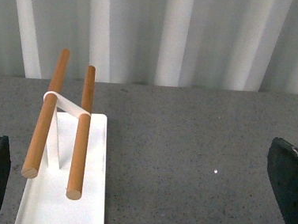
(1) What move do the gripper fingers need, in their own frame, to reach the rack @ (64, 159)?
Solution: left 7.3 centimeters, down 26.6 centimeters, forward 27.7 centimeters
